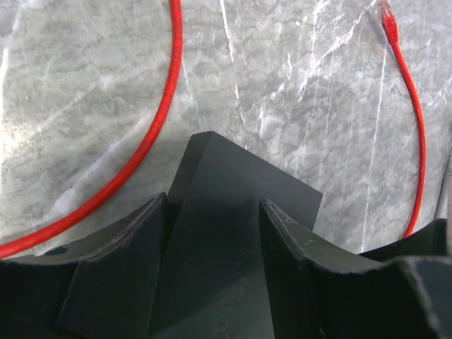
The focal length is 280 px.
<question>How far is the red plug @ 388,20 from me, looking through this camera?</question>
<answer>It's roughly 11.0 inches from the lens.</answer>
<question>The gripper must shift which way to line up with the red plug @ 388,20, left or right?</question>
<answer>I'd say right.</answer>
